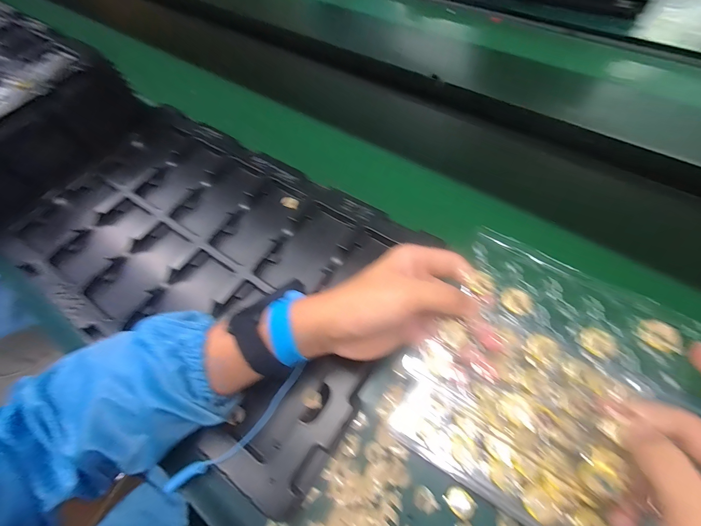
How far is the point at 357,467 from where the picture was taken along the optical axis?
296 mm

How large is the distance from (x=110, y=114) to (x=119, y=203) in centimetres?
18.6

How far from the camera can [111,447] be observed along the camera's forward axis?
0.837 ft

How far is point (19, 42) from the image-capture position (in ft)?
1.773

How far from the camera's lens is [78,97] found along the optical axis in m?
0.473

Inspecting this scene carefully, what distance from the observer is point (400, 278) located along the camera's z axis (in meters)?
0.247

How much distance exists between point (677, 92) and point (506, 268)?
91.0 cm

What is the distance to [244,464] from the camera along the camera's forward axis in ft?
0.960

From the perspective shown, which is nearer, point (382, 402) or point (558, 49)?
point (382, 402)

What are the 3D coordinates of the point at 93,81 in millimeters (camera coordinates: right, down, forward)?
(-395, -279, 482)

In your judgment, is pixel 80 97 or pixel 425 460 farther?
pixel 80 97

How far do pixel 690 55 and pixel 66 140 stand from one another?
123.4 cm

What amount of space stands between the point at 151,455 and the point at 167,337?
106mm

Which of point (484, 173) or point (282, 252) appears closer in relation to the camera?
point (282, 252)

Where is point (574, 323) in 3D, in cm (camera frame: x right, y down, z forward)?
(17.7, 4.8, 24.7)

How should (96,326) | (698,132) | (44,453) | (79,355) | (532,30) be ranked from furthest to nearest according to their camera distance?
(532,30), (698,132), (96,326), (79,355), (44,453)

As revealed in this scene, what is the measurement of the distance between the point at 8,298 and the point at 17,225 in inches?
21.26

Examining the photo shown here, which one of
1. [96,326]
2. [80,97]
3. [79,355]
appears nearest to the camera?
[79,355]

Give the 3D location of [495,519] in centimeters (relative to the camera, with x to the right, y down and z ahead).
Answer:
(12.5, 22.1, 27.0)

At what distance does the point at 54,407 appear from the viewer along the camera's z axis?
24.5 centimetres

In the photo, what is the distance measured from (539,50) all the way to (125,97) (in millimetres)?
1045

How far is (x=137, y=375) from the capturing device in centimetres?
25.2

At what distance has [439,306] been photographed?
240mm
